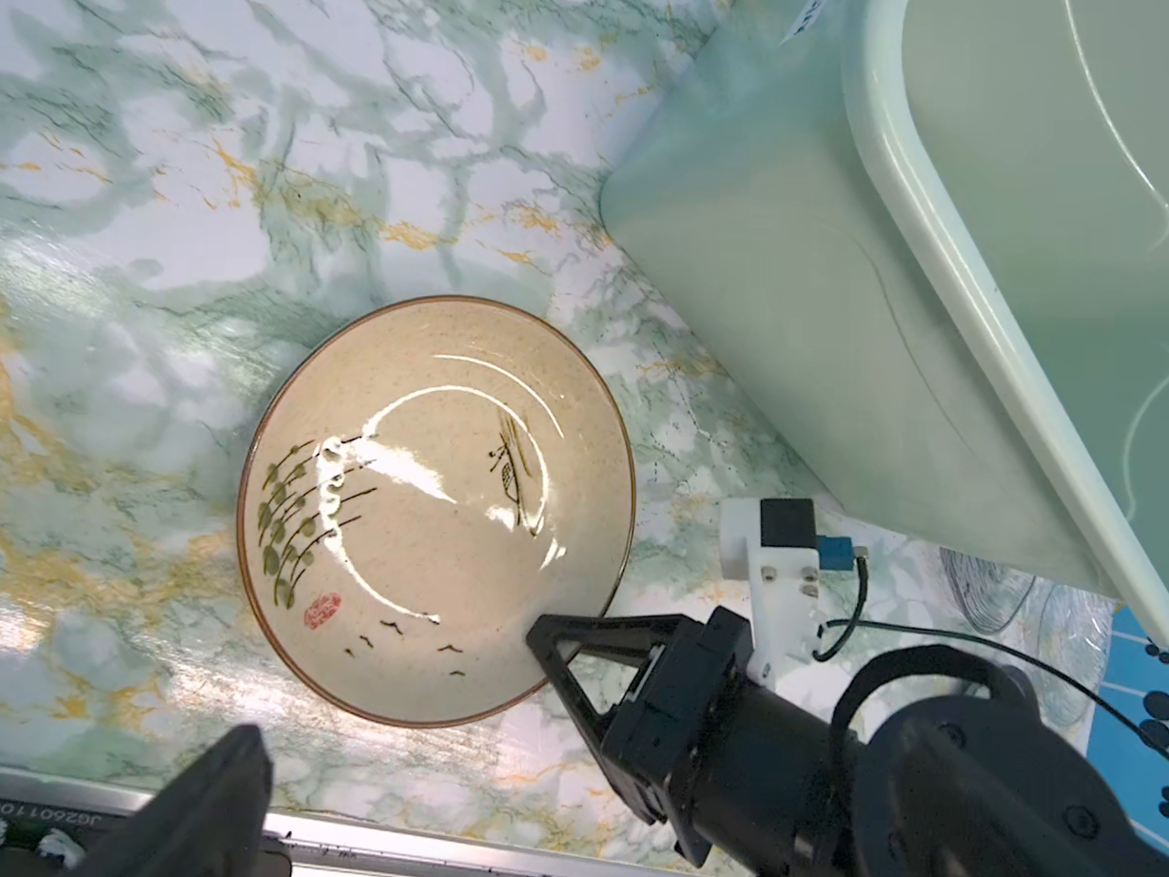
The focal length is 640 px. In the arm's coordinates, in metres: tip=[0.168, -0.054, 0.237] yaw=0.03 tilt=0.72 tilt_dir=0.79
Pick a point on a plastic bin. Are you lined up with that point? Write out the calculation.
Plastic bin: pixel (858, 276)
Spot straight below the gripper: (302, 524)
Offset right in the picture ≈ 0.175 m
Offset up in the picture ≈ 0.095 m
Picture right, in the arm's axes = (cos(yaw), sin(yaw)) = (cos(0.03), sin(0.03)) = (1.000, 0.030)
Picture up, in the arm's axes = (-sin(yaw), cos(yaw)) = (-0.030, 1.000)
Move = offset right × picture right + offset up × picture up = 0.175 × (1.000, 0.030) + 0.095 × (-0.030, 1.000) = (0.172, 0.100) m
Target = tip + move = (0.168, -0.054) + (0.172, 0.100) = (0.340, 0.046) m
Length of the move = √(0.172² + 0.100²) = 0.199 m
Lined up (within 0.02 m)? 0.199 ≥ 0.02, so no
